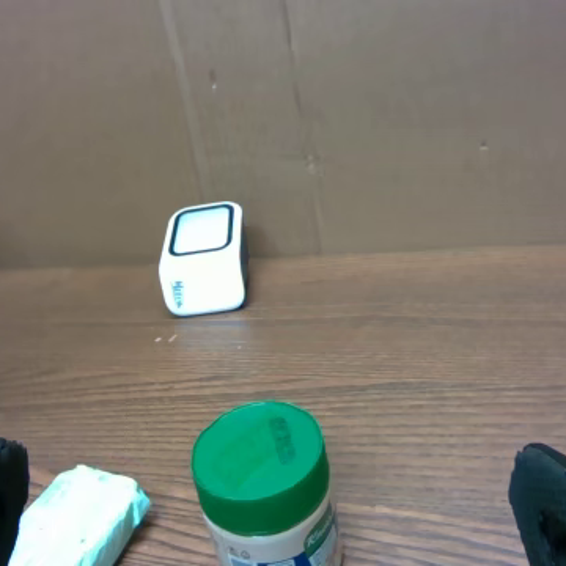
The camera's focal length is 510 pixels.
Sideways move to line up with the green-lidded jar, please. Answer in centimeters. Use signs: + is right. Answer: -0.6
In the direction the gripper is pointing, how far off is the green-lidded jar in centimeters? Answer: 11.3
